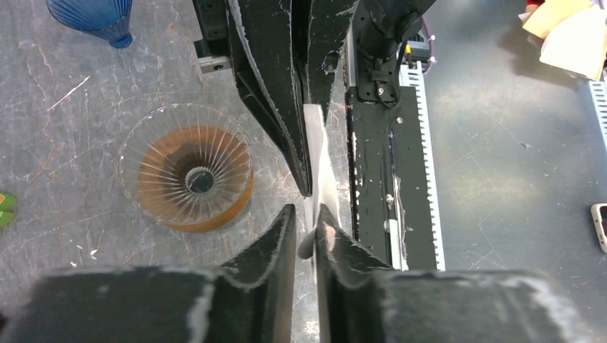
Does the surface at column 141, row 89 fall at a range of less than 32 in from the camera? Yes.
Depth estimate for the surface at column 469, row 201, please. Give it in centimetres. 47.3 cm.
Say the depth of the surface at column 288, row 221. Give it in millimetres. 119 mm.
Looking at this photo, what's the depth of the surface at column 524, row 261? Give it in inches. 18.2 in.
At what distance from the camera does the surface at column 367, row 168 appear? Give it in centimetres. 46.1 cm.
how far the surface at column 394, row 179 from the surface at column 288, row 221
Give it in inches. 14.5 in.
